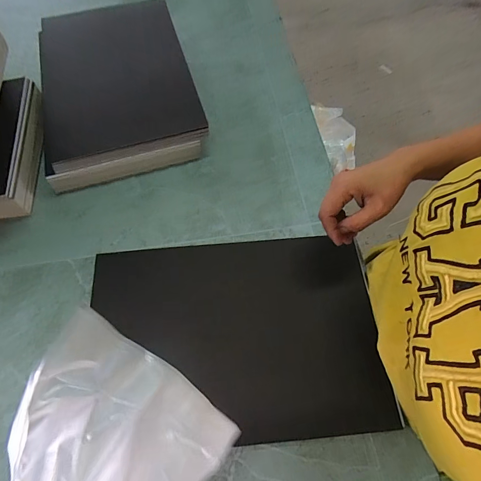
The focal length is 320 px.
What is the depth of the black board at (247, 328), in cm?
41.0
